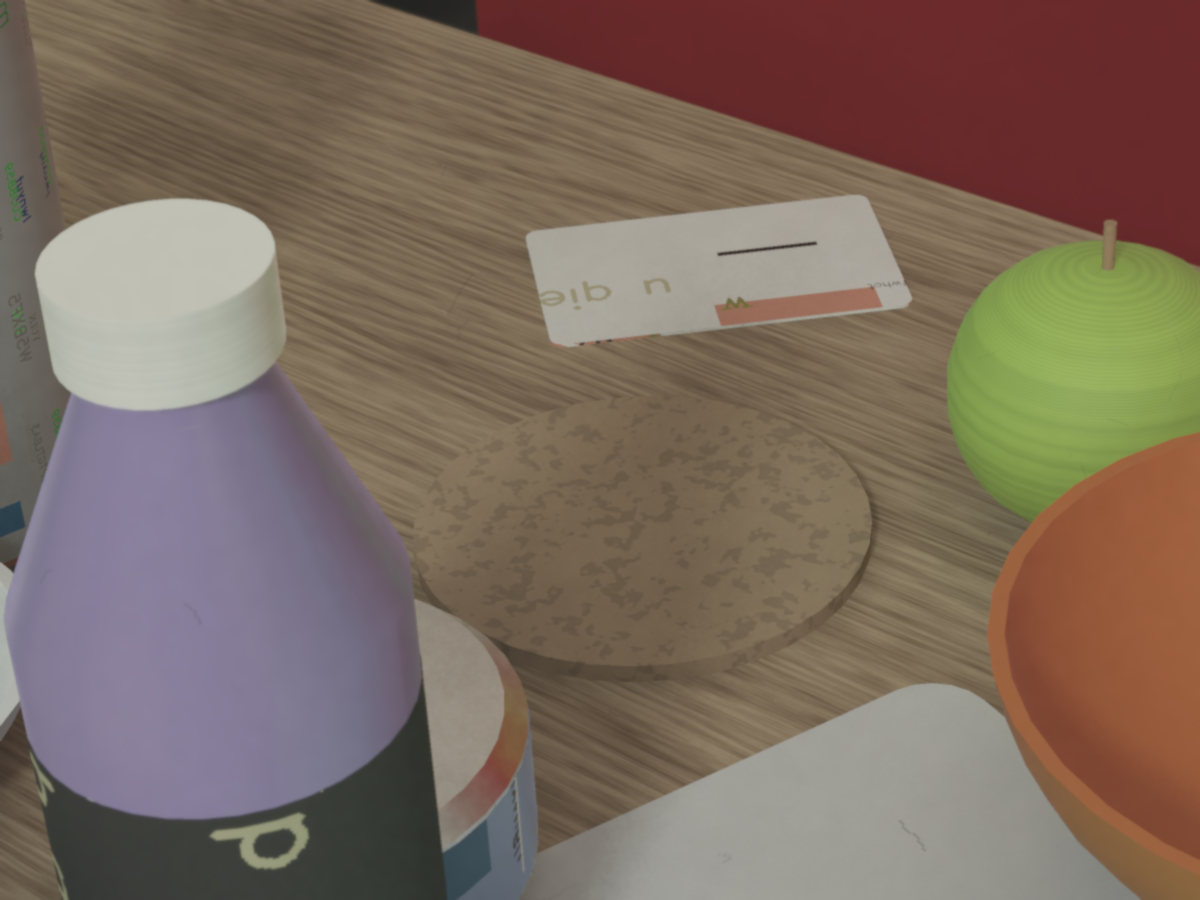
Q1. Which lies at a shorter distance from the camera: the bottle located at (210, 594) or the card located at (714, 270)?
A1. The bottle.

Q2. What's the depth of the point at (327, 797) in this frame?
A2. 14.7 in.

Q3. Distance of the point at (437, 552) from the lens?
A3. 23.0 in.

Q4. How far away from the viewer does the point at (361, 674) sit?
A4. 14.6 in.

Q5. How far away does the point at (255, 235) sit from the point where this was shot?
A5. 14.1 in.

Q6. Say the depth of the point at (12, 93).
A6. 21.4 in.

